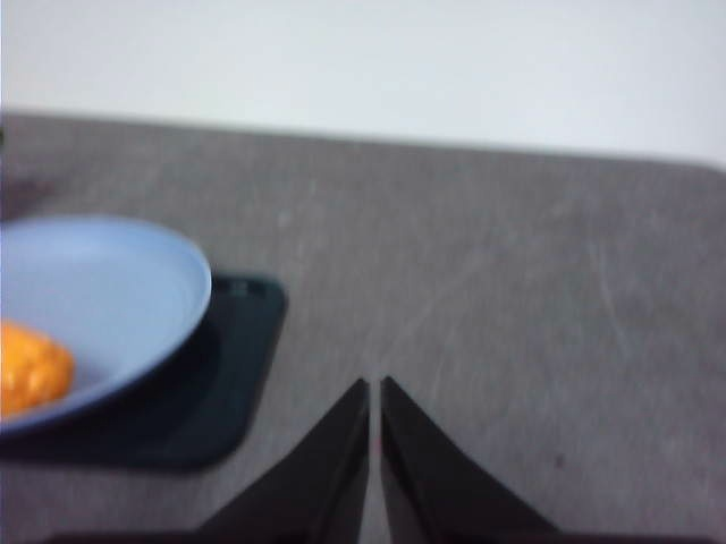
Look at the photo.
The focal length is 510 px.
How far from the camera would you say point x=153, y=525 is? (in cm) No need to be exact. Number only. 22
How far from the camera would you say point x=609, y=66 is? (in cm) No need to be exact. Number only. 66
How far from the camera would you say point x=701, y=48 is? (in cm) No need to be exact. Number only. 64
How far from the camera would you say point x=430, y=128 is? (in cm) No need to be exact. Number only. 71
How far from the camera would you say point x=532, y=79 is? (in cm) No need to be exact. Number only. 67
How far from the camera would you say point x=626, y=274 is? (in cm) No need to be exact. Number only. 43
